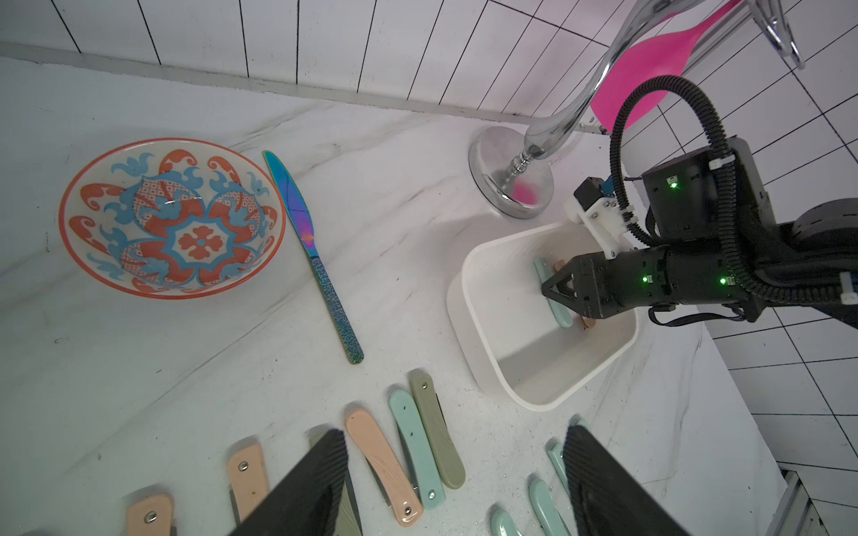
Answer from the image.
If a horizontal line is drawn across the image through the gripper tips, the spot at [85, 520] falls below it.
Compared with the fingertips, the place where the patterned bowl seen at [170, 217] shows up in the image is higher.
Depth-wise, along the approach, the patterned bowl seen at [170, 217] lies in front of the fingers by 0.176 meters.
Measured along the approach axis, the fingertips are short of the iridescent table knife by 0.209 meters.
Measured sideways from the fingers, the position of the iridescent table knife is 0.129 meters to the left.
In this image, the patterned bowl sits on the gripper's left.
